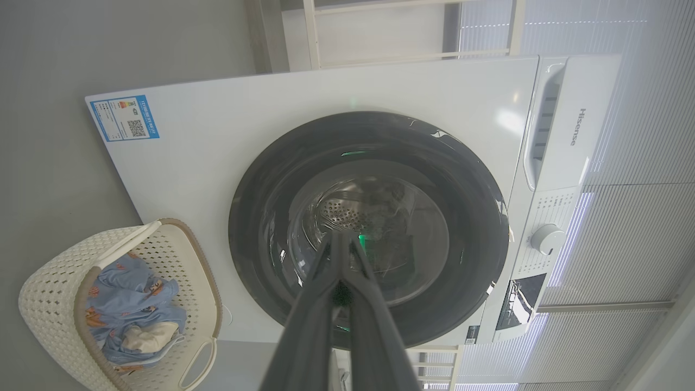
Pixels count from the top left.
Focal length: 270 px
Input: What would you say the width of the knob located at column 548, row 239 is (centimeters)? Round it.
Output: About 5 centimeters
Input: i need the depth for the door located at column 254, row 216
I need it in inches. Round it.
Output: About 18 inches
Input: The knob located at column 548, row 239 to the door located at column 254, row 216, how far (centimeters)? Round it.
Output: About 54 centimeters
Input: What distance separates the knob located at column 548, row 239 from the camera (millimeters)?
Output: About 486 millimeters
